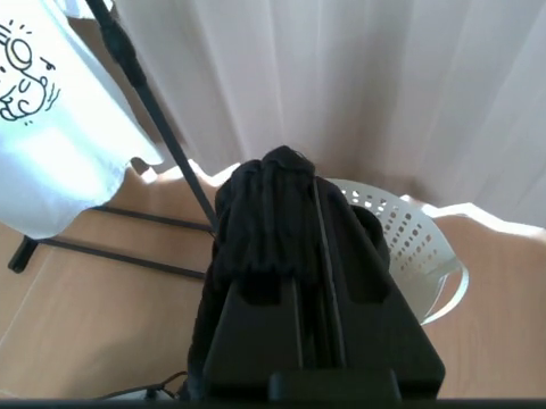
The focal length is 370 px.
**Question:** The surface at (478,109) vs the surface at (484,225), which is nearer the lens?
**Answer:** the surface at (478,109)

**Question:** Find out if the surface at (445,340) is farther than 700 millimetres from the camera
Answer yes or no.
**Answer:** yes

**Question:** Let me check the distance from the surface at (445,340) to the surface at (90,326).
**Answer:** 1069 millimetres

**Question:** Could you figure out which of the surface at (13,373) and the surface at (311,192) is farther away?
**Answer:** the surface at (13,373)

